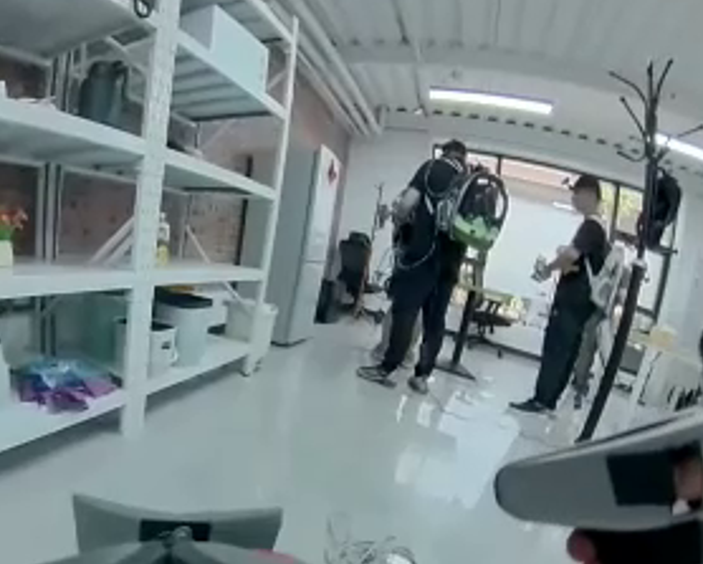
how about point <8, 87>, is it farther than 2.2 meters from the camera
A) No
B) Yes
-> A) No
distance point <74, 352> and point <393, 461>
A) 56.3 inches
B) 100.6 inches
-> A) 56.3 inches
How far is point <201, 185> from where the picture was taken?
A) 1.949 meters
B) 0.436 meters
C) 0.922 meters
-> A) 1.949 meters
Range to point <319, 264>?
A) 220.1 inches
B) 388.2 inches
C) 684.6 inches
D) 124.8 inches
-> D) 124.8 inches
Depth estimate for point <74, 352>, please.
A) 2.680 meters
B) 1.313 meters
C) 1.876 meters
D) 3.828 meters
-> B) 1.313 meters
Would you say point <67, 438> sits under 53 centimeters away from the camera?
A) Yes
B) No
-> B) No
